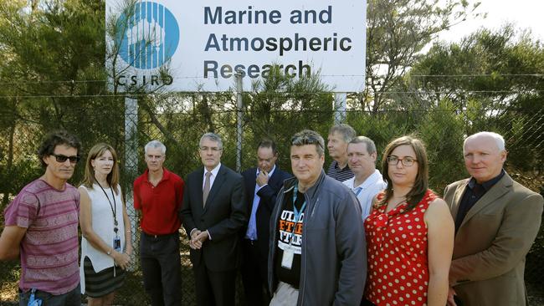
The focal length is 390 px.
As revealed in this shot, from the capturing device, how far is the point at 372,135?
4023 mm

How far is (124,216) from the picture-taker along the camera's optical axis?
11.2 ft

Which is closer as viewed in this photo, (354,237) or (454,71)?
(354,237)

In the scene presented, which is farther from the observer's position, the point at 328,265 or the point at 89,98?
the point at 89,98

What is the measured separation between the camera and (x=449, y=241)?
1962 millimetres

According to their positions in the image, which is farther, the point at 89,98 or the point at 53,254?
the point at 89,98

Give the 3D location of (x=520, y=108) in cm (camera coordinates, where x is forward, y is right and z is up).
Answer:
(414, 264, 48)

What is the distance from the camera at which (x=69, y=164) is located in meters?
2.59

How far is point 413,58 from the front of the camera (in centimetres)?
1084

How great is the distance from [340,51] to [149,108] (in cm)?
228

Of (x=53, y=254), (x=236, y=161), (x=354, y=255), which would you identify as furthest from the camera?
(x=236, y=161)

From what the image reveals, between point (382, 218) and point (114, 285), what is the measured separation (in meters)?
2.28

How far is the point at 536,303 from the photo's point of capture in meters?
4.35

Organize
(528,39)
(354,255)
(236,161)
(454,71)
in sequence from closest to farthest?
1. (354,255)
2. (236,161)
3. (528,39)
4. (454,71)

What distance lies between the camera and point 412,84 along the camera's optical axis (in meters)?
8.74

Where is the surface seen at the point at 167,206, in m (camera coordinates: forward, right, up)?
(3.55, -0.95, -0.49)

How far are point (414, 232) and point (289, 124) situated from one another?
7.54 feet

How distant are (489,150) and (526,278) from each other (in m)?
3.13

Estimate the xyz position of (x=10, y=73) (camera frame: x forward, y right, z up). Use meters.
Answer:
(4.32, -2.91, 0.88)

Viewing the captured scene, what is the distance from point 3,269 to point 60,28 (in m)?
2.88

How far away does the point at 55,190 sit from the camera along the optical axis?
2559 millimetres

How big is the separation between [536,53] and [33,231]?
761 centimetres

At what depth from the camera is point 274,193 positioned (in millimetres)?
3424
